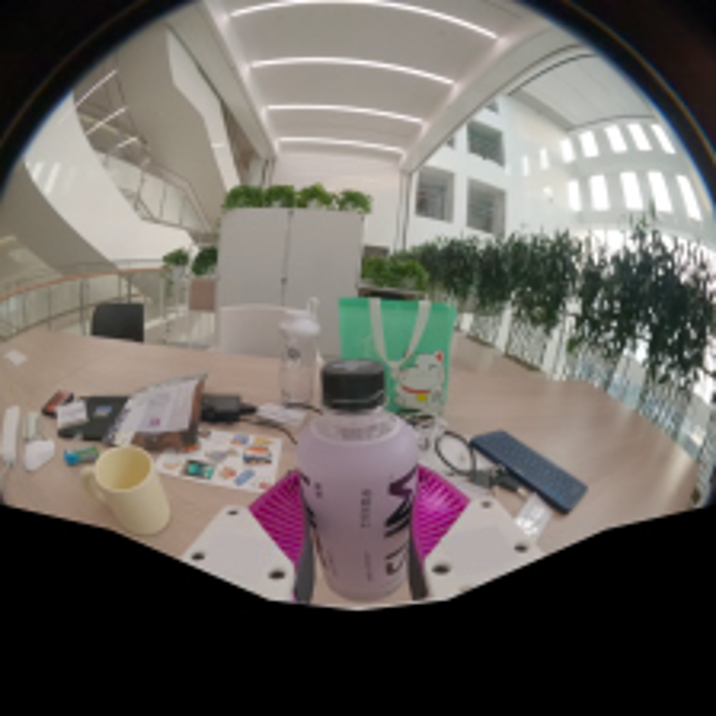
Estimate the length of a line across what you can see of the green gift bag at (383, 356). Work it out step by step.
True size ≈ 24.7 cm
Edges: (340, 354), (449, 360)
Size in pixels = √((449 - 340)² + (360 - 354)²) = 109 px
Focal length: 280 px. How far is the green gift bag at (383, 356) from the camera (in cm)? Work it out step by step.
Depth = focal length × true size / size in pixels = 280 × 24.7 / 109 = 63.4 cm
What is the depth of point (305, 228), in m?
2.58
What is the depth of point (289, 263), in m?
2.66
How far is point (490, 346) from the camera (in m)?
3.41
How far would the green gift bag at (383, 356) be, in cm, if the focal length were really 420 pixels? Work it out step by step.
Depth = focal length × true size / size in pixels = 420 × 24.7 / 109 = 95.2 cm
